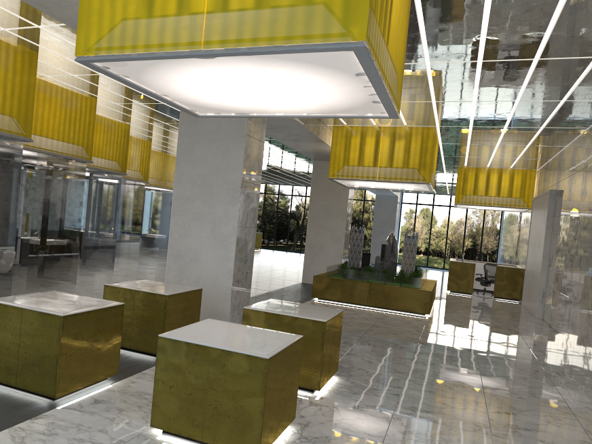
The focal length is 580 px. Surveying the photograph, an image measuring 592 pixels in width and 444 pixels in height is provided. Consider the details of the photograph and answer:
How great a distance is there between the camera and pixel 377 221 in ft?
158

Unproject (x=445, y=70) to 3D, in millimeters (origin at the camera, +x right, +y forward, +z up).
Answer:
(2895, 12820, 3049)

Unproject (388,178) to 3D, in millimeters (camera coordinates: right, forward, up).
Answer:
(2807, 19739, 1365)

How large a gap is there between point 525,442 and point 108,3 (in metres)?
7.53

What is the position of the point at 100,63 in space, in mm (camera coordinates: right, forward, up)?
(-2143, 6217, 1793)

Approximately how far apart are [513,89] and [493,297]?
17.2 m

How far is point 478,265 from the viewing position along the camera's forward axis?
107ft

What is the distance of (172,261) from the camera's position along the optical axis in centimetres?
1291

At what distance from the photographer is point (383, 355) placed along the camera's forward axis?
42.1ft

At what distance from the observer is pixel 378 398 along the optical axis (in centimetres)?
948

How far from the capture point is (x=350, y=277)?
67.7 feet

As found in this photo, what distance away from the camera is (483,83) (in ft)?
45.4

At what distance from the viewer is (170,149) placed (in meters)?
30.5

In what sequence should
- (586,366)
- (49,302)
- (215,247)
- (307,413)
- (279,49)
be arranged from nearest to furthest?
1. (279,49)
2. (49,302)
3. (307,413)
4. (215,247)
5. (586,366)

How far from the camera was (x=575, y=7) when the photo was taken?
9.33m

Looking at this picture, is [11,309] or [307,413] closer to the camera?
[11,309]

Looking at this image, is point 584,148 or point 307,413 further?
point 584,148

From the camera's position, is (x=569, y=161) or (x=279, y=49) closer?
(x=279, y=49)

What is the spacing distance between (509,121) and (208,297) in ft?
34.4

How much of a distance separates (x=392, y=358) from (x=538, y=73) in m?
6.28

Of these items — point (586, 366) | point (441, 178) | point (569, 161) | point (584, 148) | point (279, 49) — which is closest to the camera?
point (279, 49)

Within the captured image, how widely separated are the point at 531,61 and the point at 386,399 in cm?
683

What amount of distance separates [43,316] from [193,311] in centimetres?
417
